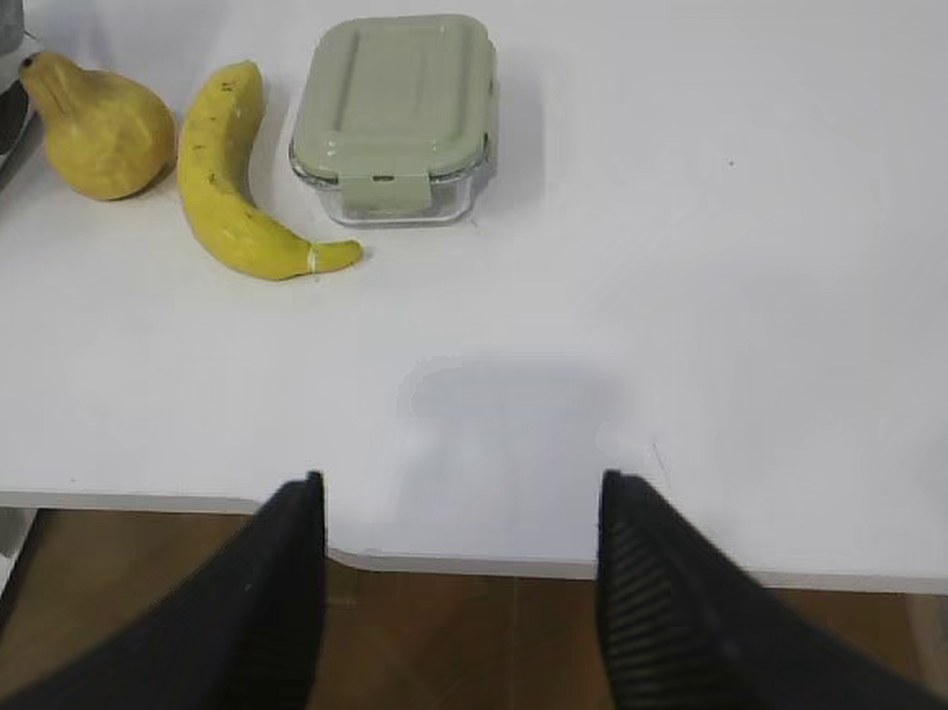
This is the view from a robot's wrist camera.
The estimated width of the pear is 7 centimetres.
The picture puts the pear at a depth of 44 centimetres.
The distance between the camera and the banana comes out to 43 centimetres.
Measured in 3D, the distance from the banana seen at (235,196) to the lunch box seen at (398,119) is 10 centimetres.
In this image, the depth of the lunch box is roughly 42 centimetres.
